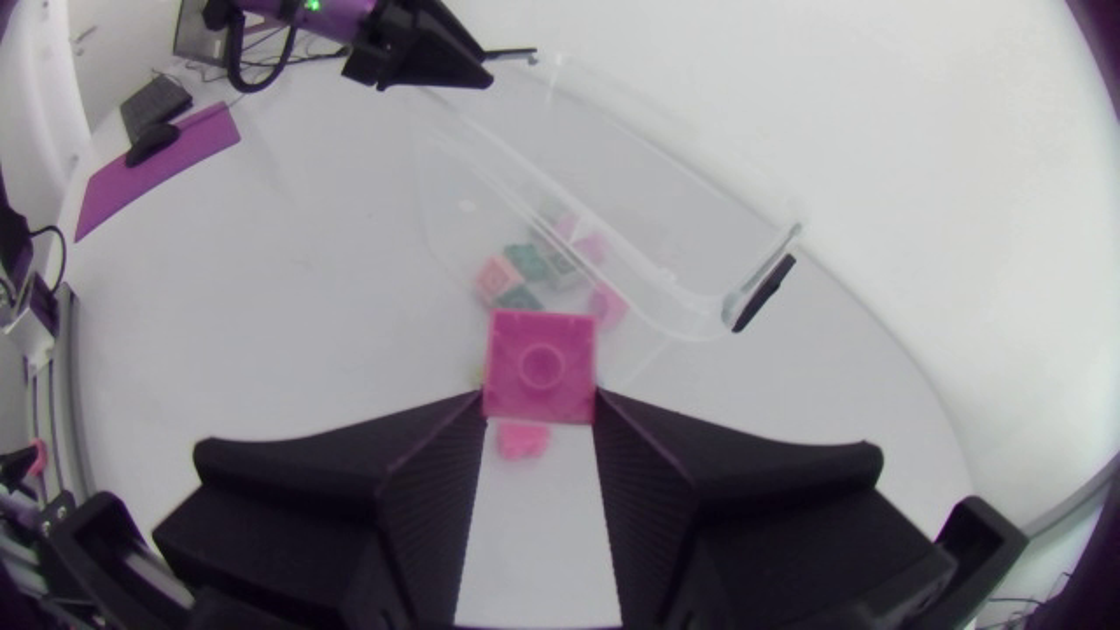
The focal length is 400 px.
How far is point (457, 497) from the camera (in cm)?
7.5
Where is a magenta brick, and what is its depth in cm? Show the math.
Position in the image: (538, 364)
Opposite edges: (536, 422), (545, 312)
Span in pixels = √((545 - 536)² + (422 - 312)²) = 110 px
True span ≈ 3.0 cm
Distance = focal length × true span / span in pixels = 400 × 3.0 / 110 = 10.9 cm
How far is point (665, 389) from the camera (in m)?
0.327
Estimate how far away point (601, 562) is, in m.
0.226
